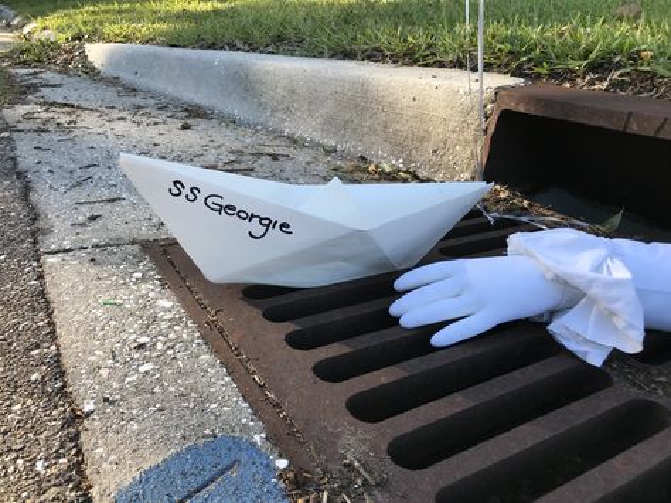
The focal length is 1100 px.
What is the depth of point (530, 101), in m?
1.086
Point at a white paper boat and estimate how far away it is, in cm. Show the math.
Pixel: (299, 223)
Edge pixels: (157, 214), (449, 228)
Span in the image = sqrt((449 - 157)^2 + (228 - 214)^2) = 292 px
Physical span: about 23.8 cm
Depth = focal length * physical span / span in the image = 1100 * 23.8 / 292 = 89.7 cm
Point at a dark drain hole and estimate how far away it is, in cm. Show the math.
Pixel: (493, 417)
Edge pixels: (391, 456), (606, 374)
Span in the image = sqrt((606 - 391)^2 + (456 - 374)^2) = 230 px
Physical span: about 16.5 cm
Depth = focal length * physical span / span in the image = 1100 * 16.5 / 230 = 78.9 cm
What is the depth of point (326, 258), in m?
0.907
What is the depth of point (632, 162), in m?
1.118
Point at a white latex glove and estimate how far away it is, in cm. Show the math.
Pixel: (477, 295)
Edge pixels: (391, 305), (578, 291)
Span in the image = sqrt((578 - 391)^2 + (305 - 291)^2) = 188 px
Physical span: about 14.7 cm
Depth = focal length * physical span / span in the image = 1100 * 14.7 / 188 = 86.0 cm
